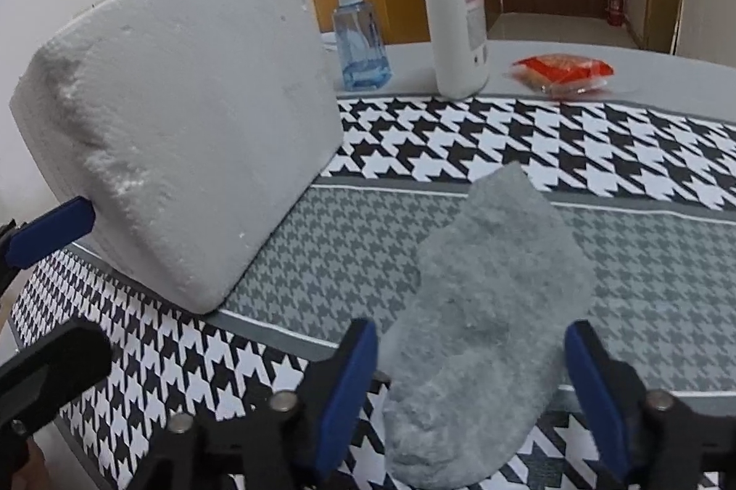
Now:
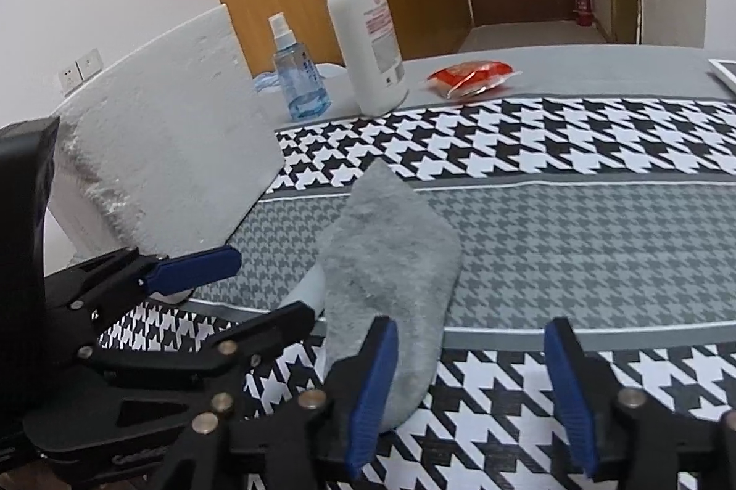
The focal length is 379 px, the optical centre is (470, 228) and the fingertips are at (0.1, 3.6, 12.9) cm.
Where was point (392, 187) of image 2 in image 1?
[533, 200]
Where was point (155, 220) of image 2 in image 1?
[185, 207]
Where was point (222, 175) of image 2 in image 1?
[276, 150]
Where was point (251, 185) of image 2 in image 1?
[309, 164]
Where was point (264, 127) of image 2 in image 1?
[328, 94]
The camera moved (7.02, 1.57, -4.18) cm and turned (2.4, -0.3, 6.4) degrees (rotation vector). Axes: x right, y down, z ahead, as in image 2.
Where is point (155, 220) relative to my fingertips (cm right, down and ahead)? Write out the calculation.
Match in image 1: (185, 207)
Lens distortion: too large to triangulate
Estimated depth ≈ 18.2 cm
Right of the camera ≈ -20.4 cm
Down from the camera ≈ -0.5 cm
Offset = (right, down, depth) - fingertips = (-20.4, -0.5, 18.2) - (0.1, 3.6, 12.9) = (-20.5, -4.1, 5.3) cm
If I closed now, would that point be between the fingertips? no
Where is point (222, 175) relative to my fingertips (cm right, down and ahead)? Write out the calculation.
Match in image 1: (276, 150)
Lens distortion: too large to triangulate
Estimated depth ≈ 23.9 cm
Right of the camera ≈ -18.7 cm
Down from the camera ≈ -3.9 cm
Offset = (right, down, depth) - fingertips = (-18.7, -3.9, 23.9) - (0.1, 3.6, 12.9) = (-18.8, -7.5, 11.0) cm
If I closed now, would that point be between the fingertips? no
